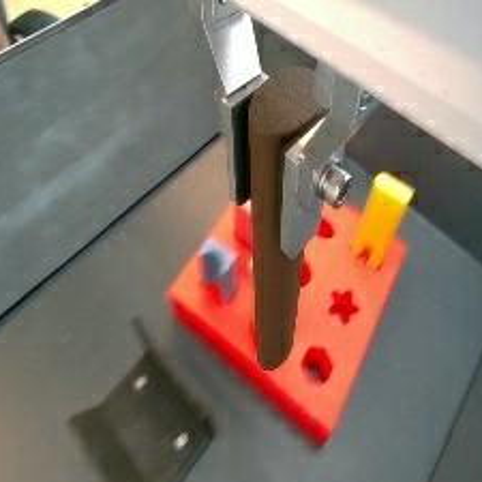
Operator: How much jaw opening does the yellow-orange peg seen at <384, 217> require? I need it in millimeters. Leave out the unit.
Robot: 40
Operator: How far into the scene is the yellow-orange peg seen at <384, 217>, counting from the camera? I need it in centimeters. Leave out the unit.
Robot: 38.6
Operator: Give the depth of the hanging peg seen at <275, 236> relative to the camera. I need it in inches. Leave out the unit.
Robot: 6.1
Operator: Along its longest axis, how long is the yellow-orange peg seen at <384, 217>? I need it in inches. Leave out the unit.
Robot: 3.9
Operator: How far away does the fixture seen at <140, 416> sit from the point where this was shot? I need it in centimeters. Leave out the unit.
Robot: 39.5
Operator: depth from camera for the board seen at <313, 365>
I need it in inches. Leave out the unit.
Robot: 16.5
